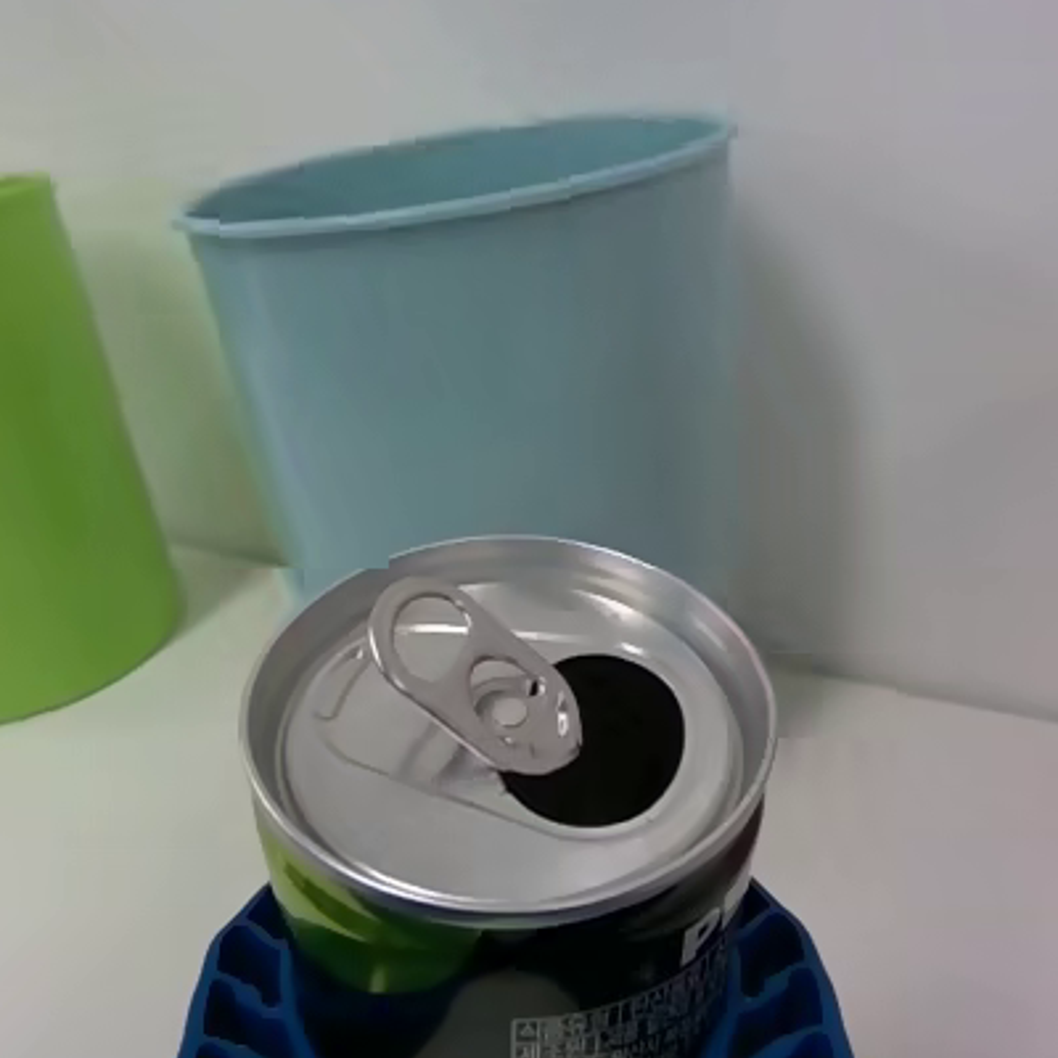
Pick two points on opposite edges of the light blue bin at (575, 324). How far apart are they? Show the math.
Actual size ~ 13.9 cm
Opposite edges: (231, 357), (728, 357)
Apparent size = 728 - 231 = 497 px
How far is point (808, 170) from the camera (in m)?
0.337
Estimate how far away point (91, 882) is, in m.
0.380
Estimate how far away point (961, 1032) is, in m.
0.278
